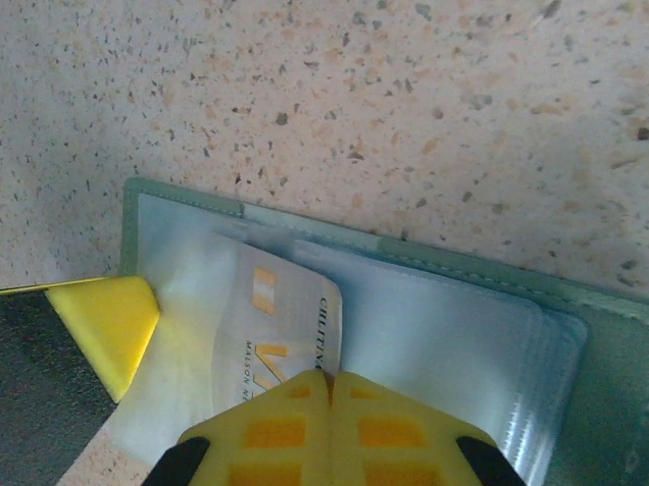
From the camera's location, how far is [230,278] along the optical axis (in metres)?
0.120

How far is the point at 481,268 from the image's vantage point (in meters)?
0.083

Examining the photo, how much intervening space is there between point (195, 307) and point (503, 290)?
0.311ft

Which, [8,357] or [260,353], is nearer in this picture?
[8,357]

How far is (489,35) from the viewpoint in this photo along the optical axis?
3.00 inches

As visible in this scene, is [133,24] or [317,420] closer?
[317,420]

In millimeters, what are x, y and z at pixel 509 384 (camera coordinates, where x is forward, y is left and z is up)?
(81, -38, -29)

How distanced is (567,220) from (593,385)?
0.103 ft

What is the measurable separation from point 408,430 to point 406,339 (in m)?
0.026

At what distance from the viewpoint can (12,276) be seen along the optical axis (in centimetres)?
22.3

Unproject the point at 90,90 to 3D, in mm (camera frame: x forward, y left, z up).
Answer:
(153, 90, 59)

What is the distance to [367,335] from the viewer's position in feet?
0.321

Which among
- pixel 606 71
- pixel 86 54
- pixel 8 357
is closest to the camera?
pixel 606 71

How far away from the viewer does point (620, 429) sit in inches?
2.84

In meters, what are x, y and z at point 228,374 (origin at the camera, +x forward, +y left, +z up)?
(0.126, 0.031, -0.042)

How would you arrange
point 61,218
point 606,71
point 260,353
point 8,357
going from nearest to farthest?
point 606,71
point 8,357
point 260,353
point 61,218

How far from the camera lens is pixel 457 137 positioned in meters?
0.082

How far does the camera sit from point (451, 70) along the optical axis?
8.1 cm

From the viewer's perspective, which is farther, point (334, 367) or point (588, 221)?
point (334, 367)

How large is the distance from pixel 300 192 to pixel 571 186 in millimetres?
62

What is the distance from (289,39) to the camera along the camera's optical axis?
101mm

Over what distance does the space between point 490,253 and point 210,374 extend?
0.317ft

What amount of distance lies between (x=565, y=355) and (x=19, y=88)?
0.235 metres
